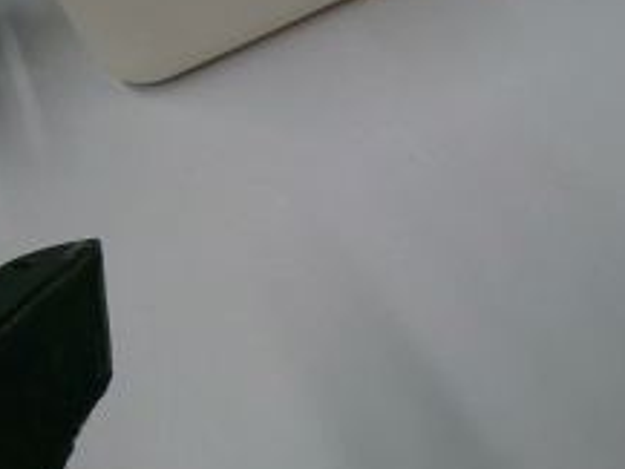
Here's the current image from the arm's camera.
depth to the spot at pixel (185, 424) (millimeters): 224
the spot at pixel (226, 35) depth (millimeters): 330
estimated depth of the spot at pixel (436, 352) (millimeters): 219
lens-to-spot at pixel (154, 116) distance (millimeters): 331
closer to viewer the spot at pixel (540, 447) vs the spot at pixel (502, 105): spot at pixel (540, 447)
the spot at pixel (136, 148) depth value (millimeters): 320
est. distance the spot at pixel (540, 447) to the spot at pixel (136, 148) (millimeters): 231
